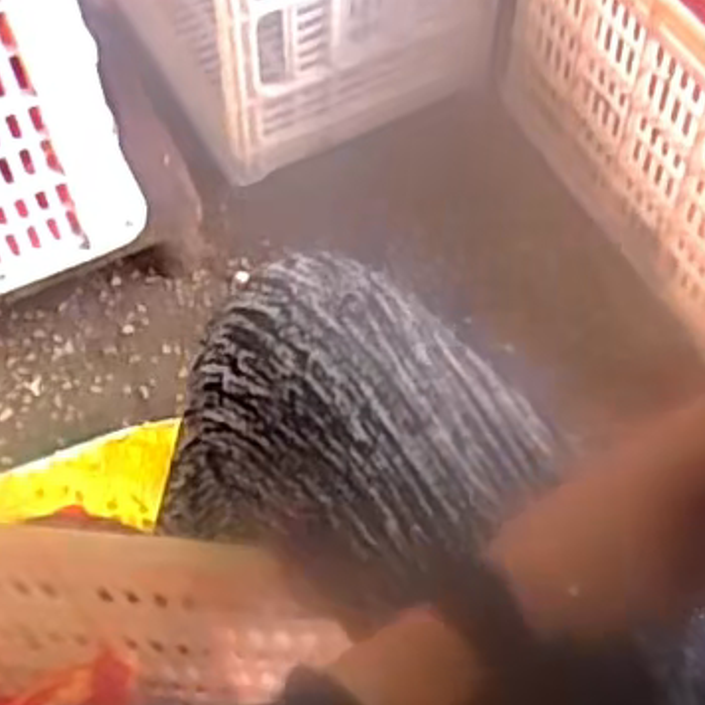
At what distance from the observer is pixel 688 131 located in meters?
0.91

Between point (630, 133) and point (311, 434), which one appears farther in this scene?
point (630, 133)

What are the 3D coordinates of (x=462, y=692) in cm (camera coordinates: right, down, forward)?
(3.6, 11.2, 37.5)

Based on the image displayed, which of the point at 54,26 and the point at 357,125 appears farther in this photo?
the point at 357,125

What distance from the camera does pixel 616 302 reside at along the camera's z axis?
1.04m

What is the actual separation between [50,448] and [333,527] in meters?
0.56

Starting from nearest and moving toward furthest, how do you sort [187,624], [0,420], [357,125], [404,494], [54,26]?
1. [404,494]
2. [187,624]
3. [54,26]
4. [0,420]
5. [357,125]

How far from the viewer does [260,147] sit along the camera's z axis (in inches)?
42.33

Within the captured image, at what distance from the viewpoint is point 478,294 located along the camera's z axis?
1.06 m

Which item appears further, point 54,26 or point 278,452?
point 54,26

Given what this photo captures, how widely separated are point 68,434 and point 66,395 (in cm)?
4.2

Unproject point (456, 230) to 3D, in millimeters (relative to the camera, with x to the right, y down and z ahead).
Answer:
(100, -117, 1097)

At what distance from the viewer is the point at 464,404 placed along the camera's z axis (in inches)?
18.25

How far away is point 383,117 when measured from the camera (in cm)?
111.1

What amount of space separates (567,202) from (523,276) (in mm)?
88

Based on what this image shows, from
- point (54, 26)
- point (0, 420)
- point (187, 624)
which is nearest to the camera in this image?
point (187, 624)

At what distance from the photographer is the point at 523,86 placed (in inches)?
42.79

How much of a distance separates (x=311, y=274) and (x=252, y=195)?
64.1 centimetres

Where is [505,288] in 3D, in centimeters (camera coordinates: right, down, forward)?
(14.4, -6.0, 106.4)

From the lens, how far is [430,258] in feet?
3.57

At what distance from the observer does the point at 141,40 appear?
1.17 m

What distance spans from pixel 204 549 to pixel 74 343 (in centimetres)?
47.1

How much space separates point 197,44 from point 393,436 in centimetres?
87.4
